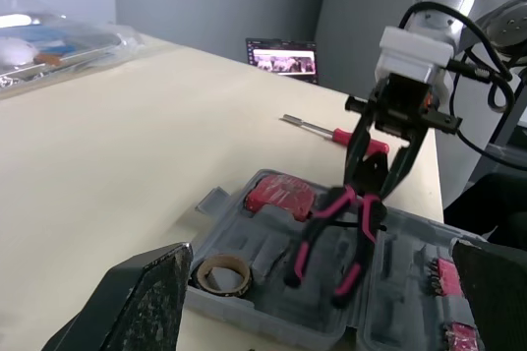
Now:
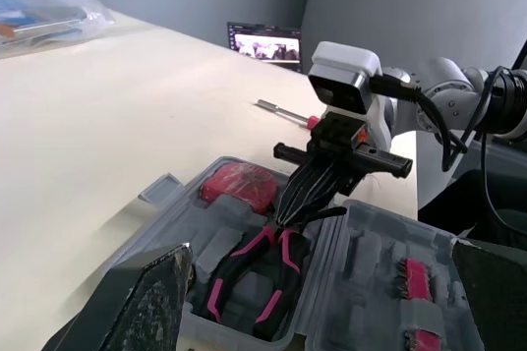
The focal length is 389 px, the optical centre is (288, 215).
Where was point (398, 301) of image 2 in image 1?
[433, 297]
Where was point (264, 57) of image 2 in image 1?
[281, 70]
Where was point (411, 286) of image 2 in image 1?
[444, 284]
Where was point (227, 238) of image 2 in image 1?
[276, 244]
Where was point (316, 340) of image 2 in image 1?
[366, 332]
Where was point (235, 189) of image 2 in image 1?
[277, 199]
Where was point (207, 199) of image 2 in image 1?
[252, 209]
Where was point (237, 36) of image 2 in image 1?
[255, 51]
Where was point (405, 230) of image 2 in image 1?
[434, 233]
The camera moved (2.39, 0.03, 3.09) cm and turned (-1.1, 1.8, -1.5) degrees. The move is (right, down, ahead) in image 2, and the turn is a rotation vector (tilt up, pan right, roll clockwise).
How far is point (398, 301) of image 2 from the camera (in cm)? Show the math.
In image 1: (433, 297)
Lens distortion: small
With the camera's turn undone = (433, 297) rotated by (1.1, -1.8, 1.5) degrees = (417, 292)
Parallax in x = 417 - 398 = 19 px
Pixels from centre = 417 - 288 = 129 px
Depth = (focal length · move right - pixels from centre · move ahead) / parallax = (389 · 2.39 - 129 · 3.09) / 19 = (929.71 - 398.61) / 19 = 531.1 / 19 = 28.0 cm
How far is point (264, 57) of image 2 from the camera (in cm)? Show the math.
In image 1: (281, 70)
Lens distortion: small
With the camera's turn undone = (281, 70) rotated by (1.1, -1.8, 1.5) degrees = (273, 61)
Parallax in x = 273 - 264 = 9 px, too small to triangulate
Estimated depth ≈ 97.0 cm
